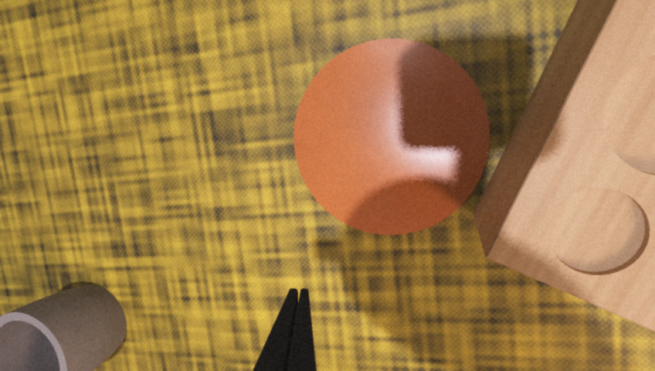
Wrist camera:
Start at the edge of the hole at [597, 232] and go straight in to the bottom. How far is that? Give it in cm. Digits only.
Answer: 0.3
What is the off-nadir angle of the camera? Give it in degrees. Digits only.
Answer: 18
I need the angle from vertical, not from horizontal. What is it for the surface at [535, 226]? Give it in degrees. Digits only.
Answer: 90
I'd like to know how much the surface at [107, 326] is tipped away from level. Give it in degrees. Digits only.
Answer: 84
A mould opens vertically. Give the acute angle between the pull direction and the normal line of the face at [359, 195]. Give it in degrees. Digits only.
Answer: 0
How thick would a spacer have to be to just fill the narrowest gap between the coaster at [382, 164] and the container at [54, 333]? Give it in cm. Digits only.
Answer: 15.8
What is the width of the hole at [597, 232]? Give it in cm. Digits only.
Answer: 3.0
